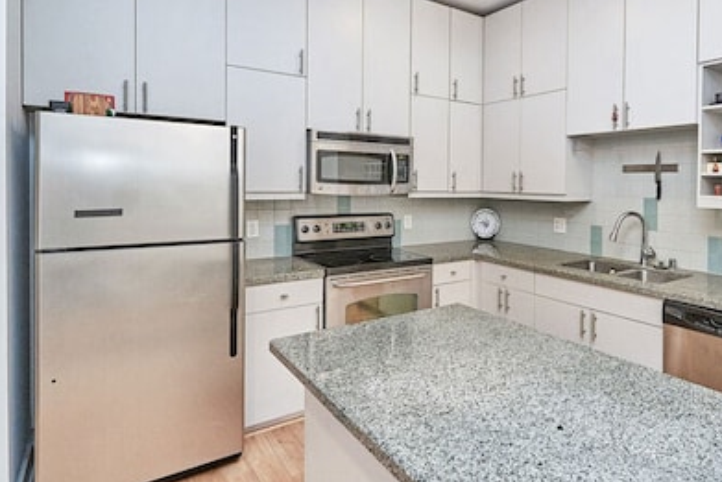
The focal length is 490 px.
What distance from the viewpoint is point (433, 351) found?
51.5 inches

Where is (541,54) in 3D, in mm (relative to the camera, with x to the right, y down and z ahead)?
(1171, -1205, 2907)

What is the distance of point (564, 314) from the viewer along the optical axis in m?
2.61

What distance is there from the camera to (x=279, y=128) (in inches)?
110

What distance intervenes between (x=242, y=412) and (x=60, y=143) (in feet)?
4.50

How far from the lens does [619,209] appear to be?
9.21ft

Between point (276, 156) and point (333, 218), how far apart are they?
0.65 m

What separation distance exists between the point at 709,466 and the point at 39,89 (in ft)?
8.86

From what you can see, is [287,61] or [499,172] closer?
[287,61]

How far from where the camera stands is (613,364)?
116 cm

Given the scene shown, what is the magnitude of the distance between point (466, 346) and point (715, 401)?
60 cm

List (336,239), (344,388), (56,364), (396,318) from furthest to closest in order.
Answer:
(336,239)
(56,364)
(396,318)
(344,388)

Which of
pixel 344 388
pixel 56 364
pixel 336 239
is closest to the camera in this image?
pixel 344 388

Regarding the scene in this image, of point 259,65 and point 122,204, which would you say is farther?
point 259,65

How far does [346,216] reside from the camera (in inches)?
131

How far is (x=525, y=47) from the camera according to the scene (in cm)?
303

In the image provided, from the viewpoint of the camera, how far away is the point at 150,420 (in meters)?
2.27

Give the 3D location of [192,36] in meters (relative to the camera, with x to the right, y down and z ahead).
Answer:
(-0.82, -1.04, 2.56)

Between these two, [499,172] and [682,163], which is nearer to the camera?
[682,163]

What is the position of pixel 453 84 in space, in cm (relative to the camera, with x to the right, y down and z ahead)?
(66, -111, 330)

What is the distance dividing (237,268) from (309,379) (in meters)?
1.24

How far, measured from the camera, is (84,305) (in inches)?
83.2

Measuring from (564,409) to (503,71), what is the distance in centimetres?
282
